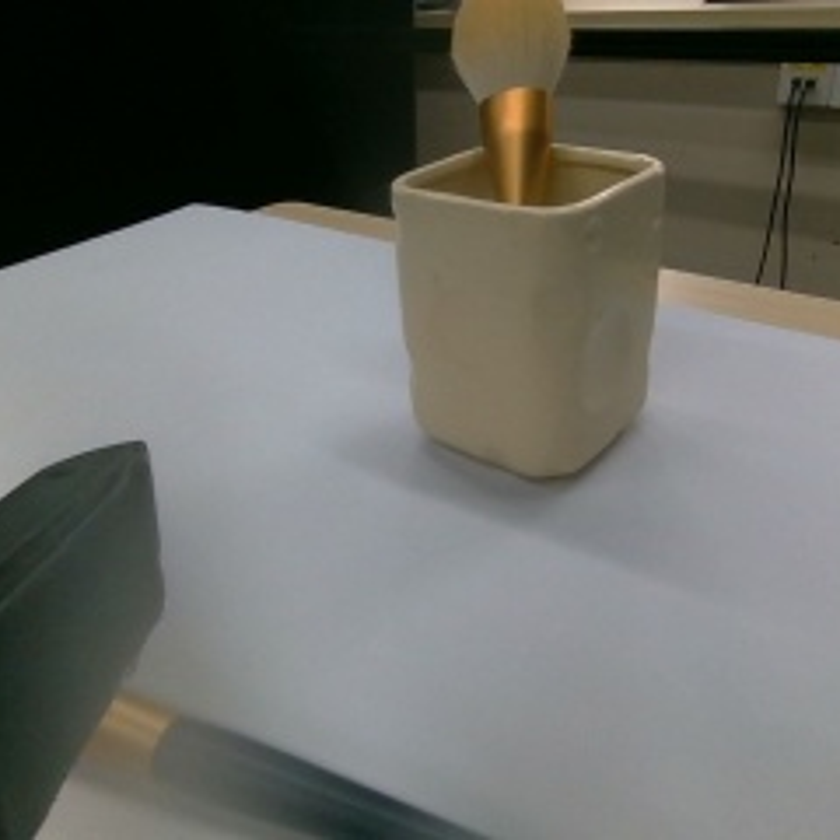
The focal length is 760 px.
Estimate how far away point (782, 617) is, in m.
0.229
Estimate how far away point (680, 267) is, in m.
1.579
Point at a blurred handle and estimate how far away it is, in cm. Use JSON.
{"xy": [267, 785], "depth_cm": 18.2}
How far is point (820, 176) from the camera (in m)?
1.339
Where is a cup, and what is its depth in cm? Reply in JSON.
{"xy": [530, 334], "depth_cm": 25.7}
